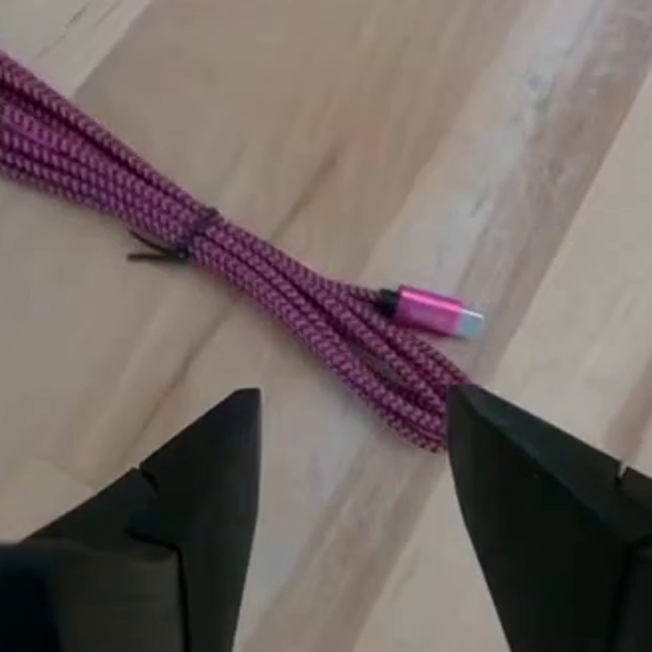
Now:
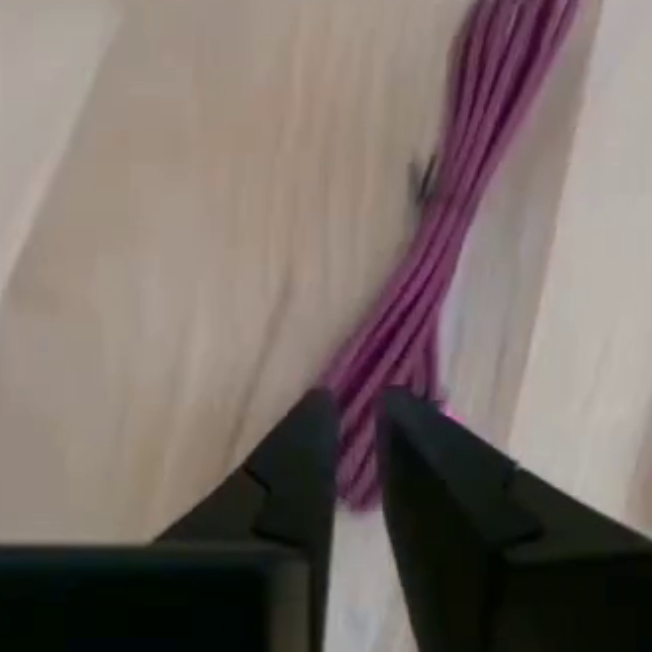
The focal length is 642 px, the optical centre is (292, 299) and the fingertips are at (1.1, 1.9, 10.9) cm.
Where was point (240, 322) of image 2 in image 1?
[279, 179]
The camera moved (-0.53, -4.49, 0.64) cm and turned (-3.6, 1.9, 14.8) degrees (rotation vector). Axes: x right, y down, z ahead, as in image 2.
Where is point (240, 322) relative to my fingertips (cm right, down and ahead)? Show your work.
Same point in image 1: (279, 179)
Lens distortion: small
With the camera's turn undone = (279, 179) rotated by (3.6, -1.9, -14.8) degrees = (222, 147)
Parallax in y = 147 - 322 = -175 px
Pixels from centre = 147 - 299 = -152 px
Depth = (focal length · move down - pixels from centre · move ahead) / parallax = (642 · (-4.49) - (-152) · 0.64) / (-175) = (-2882.58 - (-97.28)) / (-175) = -2785.3 / (-175) = 15.9 cm
Right of the camera = (x - centre x) · depth / focal length = (240 - 292) · 15.9 / 642 = -1.3 cm
Down from the camera = (y - centre y) · depth / focal length = (322 - 299) · 15.9 / 642 = 0.6 cm
Offset = (right, down, depth) - fingertips = (-1.3, 0.6, 15.9) - (1.1, 1.9, 10.9) = (-2.4, -1.3, 5.0) cm
Between the fingers? no
